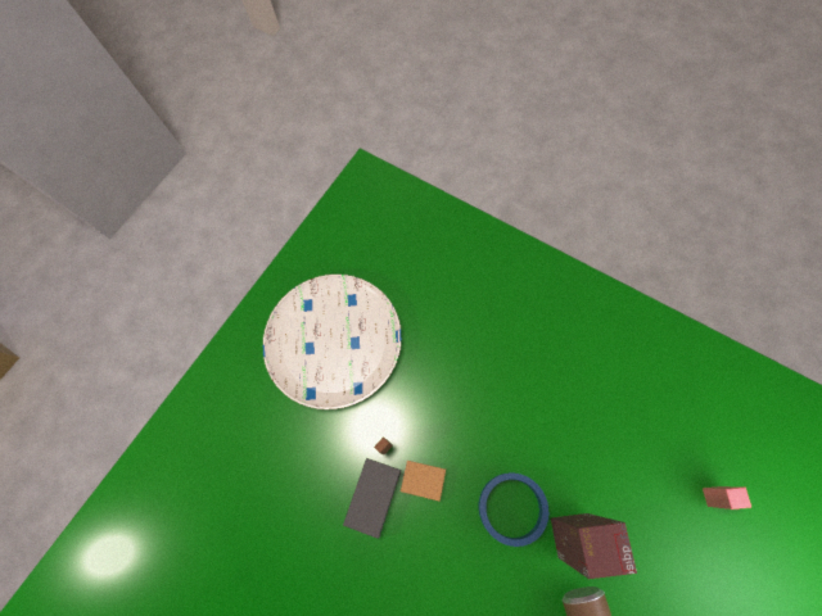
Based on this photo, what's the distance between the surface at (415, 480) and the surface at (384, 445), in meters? 0.076 m
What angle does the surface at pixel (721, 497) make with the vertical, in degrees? 1°
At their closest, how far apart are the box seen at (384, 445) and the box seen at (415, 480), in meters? 0.030 m
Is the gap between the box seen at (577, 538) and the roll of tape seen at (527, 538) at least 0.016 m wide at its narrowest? no
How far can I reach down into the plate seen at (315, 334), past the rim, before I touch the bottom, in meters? 0.015 m
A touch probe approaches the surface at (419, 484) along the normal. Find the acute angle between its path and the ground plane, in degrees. 90°
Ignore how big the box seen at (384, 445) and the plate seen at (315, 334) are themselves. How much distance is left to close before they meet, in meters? 0.066 m
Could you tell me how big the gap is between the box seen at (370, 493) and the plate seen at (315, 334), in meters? 0.079 m
